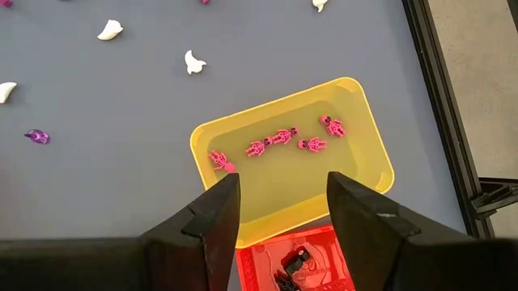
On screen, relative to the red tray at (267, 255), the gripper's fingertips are higher.
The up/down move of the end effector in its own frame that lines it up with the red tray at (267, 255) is 7 in down.
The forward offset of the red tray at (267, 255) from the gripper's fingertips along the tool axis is 6 in.
